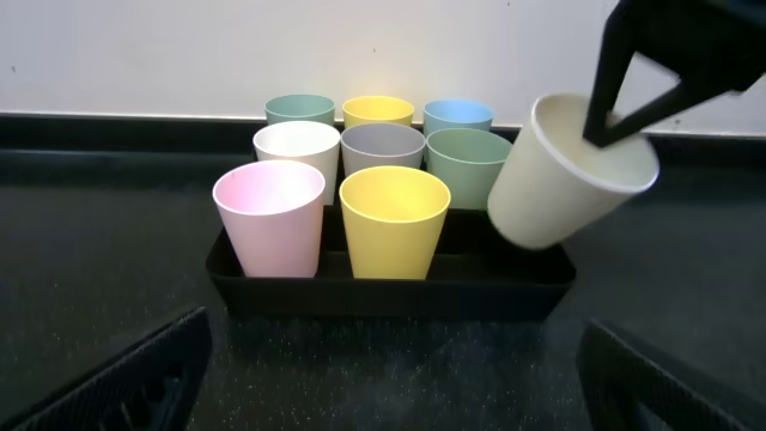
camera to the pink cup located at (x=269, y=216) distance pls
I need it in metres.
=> about 0.242 metres
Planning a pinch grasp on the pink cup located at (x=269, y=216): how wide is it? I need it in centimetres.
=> about 6.7 centimetres
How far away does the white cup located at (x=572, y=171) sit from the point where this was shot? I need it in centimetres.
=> about 19.5 centimetres
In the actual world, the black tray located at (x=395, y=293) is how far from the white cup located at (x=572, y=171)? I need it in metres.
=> about 0.133 metres
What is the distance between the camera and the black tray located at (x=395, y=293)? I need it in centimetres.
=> about 26.4 centimetres
